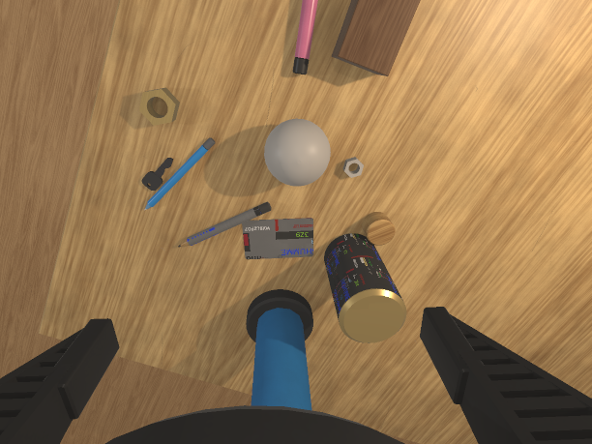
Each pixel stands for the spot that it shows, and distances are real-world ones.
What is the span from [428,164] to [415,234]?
0.293ft

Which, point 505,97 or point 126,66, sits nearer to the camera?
point 126,66

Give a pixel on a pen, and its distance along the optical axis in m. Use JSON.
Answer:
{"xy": [180, 173], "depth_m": 0.382}

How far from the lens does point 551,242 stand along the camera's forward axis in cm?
45.6

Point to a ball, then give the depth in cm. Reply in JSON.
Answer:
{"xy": [297, 152], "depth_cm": 32.1}

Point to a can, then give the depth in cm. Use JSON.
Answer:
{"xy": [363, 290], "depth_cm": 32.8}

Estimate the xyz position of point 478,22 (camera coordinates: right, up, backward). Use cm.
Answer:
(17.8, 19.4, -34.3)

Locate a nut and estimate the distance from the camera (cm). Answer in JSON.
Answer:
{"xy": [357, 170], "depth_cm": 39.4}

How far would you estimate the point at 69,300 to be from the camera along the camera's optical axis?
455 mm

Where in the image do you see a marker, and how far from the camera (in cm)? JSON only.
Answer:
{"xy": [226, 224], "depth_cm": 40.9}

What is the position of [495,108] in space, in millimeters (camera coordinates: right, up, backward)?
(215, 122, -379)

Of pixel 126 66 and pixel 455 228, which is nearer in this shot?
pixel 126 66

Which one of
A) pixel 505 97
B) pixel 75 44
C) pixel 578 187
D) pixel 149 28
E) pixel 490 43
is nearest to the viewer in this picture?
pixel 149 28

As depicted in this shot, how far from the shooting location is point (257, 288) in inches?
18.22

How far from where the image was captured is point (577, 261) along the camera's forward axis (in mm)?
471

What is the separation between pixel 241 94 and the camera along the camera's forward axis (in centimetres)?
35.9

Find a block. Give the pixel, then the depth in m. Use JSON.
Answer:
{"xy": [376, 26], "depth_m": 0.304}

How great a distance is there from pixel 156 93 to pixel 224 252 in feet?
0.645

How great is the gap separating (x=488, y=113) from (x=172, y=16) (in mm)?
337

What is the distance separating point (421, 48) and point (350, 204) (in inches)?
6.97

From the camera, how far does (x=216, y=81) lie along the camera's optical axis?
353 millimetres

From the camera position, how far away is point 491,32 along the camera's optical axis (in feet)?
1.139

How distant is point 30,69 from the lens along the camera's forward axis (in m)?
0.999
